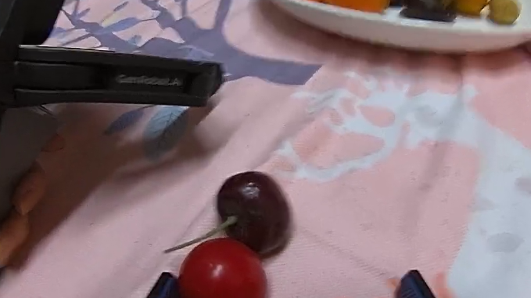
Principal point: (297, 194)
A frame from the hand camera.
Estimate the camera-relative 3D coordinates of the dark cherry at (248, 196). Units: centimeters. Axes: x right, y down, z forward. (-1.6, 0.4, 12.8)
